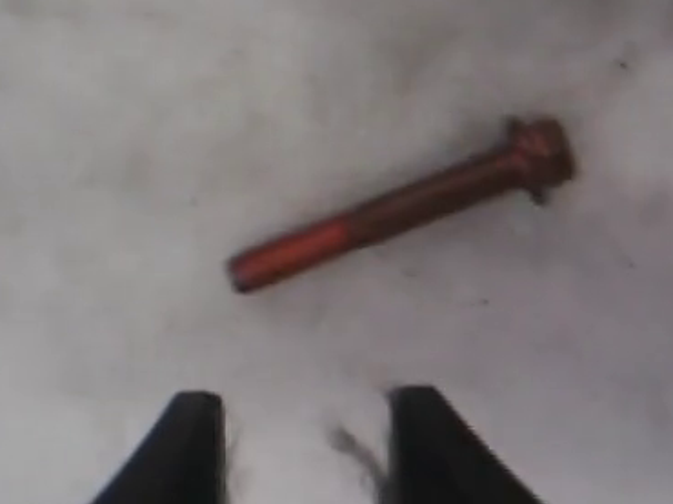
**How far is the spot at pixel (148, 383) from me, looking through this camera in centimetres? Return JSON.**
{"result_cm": 20.0}

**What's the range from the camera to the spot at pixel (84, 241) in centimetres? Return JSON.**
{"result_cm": 19.5}

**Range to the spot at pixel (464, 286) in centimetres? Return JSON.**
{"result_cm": 19.9}

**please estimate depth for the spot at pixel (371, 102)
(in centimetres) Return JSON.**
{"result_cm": 19.3}

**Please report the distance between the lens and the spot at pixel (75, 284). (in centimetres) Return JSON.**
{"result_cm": 19.6}

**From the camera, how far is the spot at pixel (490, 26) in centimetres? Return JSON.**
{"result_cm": 19.2}

